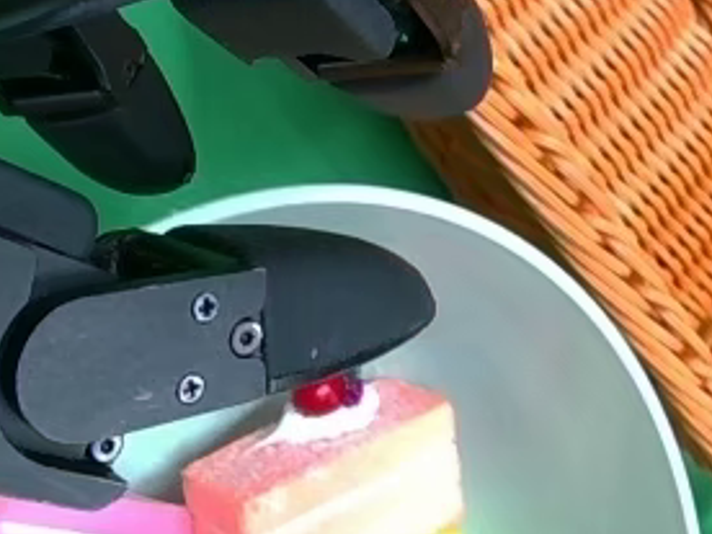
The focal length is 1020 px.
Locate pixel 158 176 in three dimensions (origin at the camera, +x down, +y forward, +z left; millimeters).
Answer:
(-17, 186, 37)

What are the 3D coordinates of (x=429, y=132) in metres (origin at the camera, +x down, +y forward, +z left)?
(-0.039, 0.291, -0.021)

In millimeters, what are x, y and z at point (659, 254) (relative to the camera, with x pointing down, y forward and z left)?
(-5, 343, -100)

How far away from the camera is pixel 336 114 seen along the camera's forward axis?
11.84 inches

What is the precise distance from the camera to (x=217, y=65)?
28.1 cm

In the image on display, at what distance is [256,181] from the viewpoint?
288 mm

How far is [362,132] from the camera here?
1.003ft

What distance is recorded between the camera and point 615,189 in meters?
0.333

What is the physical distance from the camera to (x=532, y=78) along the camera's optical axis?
31.7cm

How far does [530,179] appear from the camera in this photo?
22.7 centimetres

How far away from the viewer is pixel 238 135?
28.5cm

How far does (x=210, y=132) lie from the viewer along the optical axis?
0.919ft
